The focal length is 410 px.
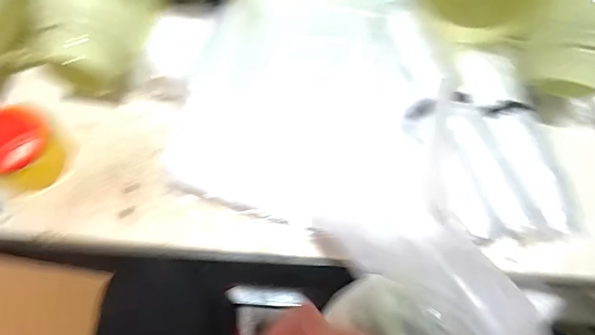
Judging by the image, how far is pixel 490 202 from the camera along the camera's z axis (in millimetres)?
437

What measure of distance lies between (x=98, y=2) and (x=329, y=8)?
0.977 feet

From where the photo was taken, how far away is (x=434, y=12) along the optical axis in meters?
0.511

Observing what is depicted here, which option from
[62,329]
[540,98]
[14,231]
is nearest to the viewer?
[62,329]

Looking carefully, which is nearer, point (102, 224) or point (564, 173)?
point (102, 224)

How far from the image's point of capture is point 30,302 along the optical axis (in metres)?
0.407

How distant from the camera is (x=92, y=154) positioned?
20.04 inches

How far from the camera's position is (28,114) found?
1.606ft

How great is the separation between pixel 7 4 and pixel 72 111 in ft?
0.521

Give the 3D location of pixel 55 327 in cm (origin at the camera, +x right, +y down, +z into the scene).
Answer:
(-25.1, 16.6, 41.0)

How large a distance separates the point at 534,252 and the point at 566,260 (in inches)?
1.70

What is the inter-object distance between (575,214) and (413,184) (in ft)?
0.936

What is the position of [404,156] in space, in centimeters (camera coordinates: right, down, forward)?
(12.5, -1.2, 47.7)

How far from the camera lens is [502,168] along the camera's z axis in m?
0.442

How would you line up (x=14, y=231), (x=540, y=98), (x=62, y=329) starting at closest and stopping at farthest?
1. (x=62, y=329)
2. (x=14, y=231)
3. (x=540, y=98)

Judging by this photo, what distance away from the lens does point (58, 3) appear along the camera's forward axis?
1.586 ft

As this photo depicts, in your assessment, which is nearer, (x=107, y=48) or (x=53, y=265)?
(x=53, y=265)

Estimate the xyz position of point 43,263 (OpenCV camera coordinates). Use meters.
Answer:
(-0.280, 0.106, 0.438)

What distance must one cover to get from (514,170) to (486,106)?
0.095 m

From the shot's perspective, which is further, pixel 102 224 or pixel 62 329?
pixel 102 224

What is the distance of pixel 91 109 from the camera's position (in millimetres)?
541

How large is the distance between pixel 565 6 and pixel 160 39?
49.0cm

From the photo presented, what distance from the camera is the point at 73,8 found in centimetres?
47.8
